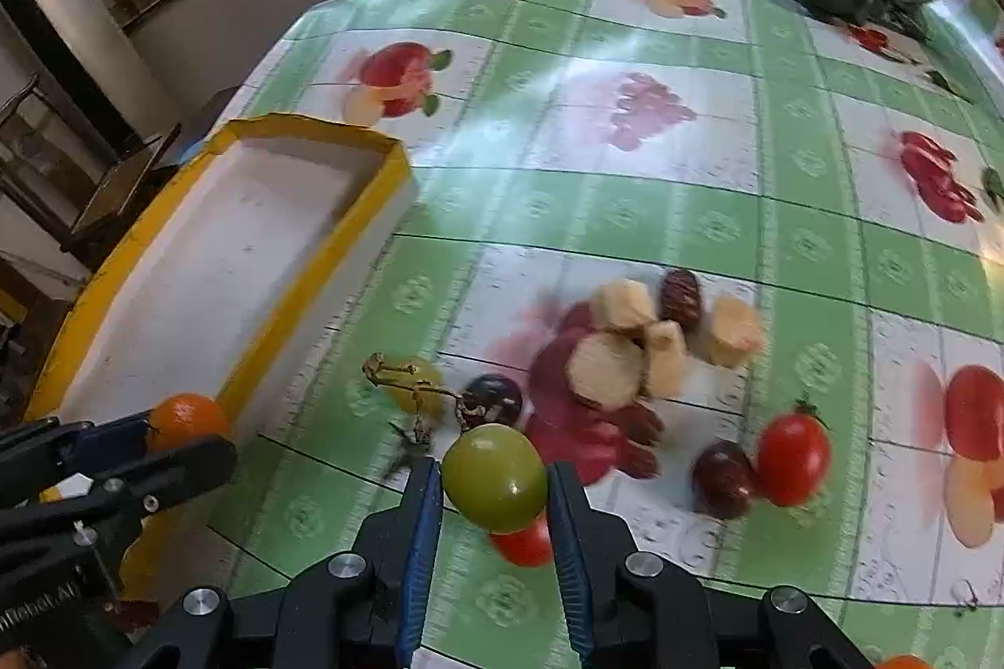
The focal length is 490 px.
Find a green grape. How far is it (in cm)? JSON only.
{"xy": [496, 478], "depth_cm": 10.9}
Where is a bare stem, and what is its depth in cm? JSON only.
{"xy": [377, 371], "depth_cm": 22.5}
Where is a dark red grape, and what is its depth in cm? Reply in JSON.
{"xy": [722, 478], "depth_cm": 15.3}
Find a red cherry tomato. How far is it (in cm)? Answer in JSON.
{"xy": [794, 458], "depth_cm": 14.6}
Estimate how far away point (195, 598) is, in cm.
6.4
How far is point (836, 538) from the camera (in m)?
0.147
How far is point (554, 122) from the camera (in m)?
0.295
